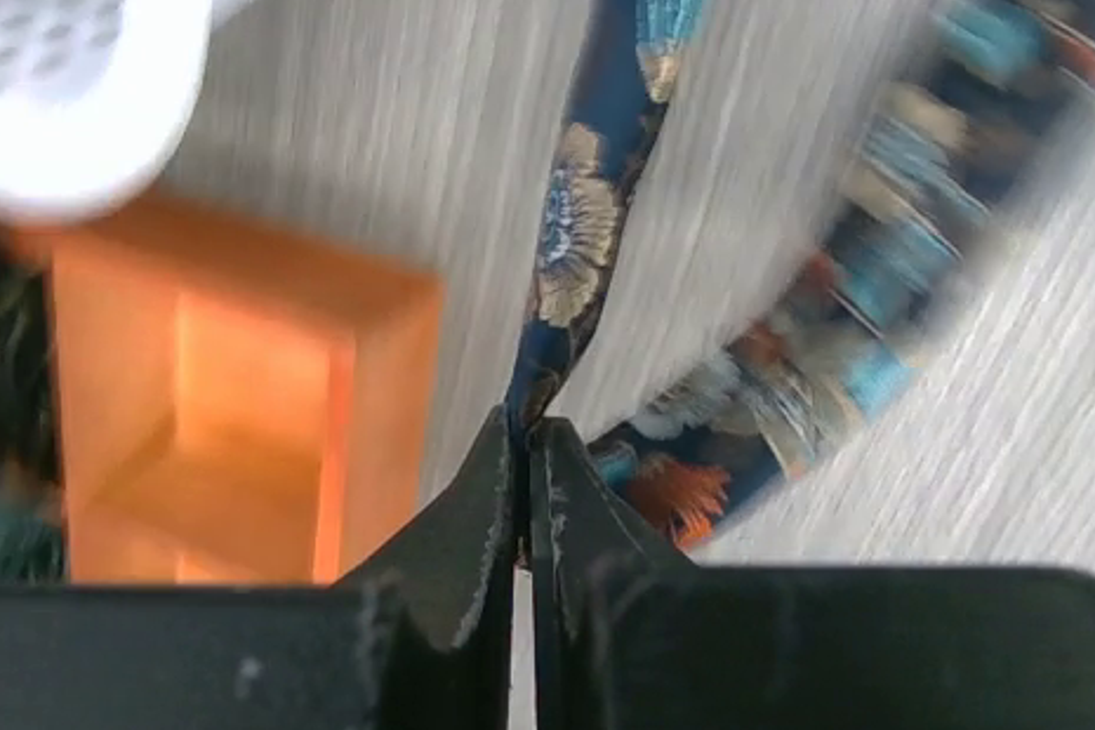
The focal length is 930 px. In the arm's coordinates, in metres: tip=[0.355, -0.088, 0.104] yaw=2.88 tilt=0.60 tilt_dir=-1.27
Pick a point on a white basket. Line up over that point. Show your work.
White basket: at (24, 85)
Spot straight below the gripper: (663, 257)
Offset right in the image ≈ -0.096 m
Offset up in the image ≈ 0.050 m
Image right, in the arm's axes = (cos(yaw), sin(yaw)) = (cos(2.88), sin(2.88)) = (-0.966, 0.259)
Image up, in the arm's axes = (-sin(yaw), cos(yaw)) = (-0.259, -0.966)
Move = offset right * image right + offset up * image up = -0.096 * (-0.966, 0.259) + 0.050 * (-0.259, -0.966) = (0.080, -0.073) m
Goal = tip + move = (0.355, -0.088) + (0.080, -0.073) = (0.435, -0.161) m
Distance to move = sqrt(0.080^2 + (-0.073)^2) = 0.108 m
Lined up before the move (within 0.02 m)? 0.108 >= 0.02, so no
